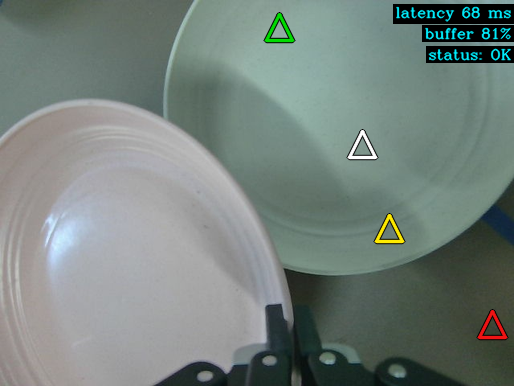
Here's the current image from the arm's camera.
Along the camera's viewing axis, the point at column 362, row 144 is 8 in out.
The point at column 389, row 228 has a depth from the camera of 8 in.
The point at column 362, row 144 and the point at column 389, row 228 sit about 2 in from each other.
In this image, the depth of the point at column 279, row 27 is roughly 9 in.
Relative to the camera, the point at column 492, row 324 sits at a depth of 8 in.
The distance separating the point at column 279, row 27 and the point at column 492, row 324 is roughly 8 in.
